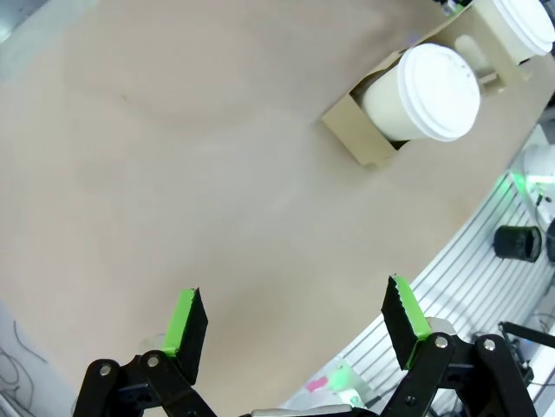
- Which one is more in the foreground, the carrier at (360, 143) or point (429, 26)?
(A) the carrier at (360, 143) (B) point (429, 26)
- (A)
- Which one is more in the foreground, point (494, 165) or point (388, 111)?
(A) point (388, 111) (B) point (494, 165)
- (A)
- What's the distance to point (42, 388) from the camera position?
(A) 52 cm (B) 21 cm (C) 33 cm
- (C)
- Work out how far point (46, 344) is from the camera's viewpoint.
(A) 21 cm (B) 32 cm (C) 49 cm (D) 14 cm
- (B)
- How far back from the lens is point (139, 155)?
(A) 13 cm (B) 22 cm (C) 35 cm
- (C)
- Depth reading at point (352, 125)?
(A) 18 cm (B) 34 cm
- (B)
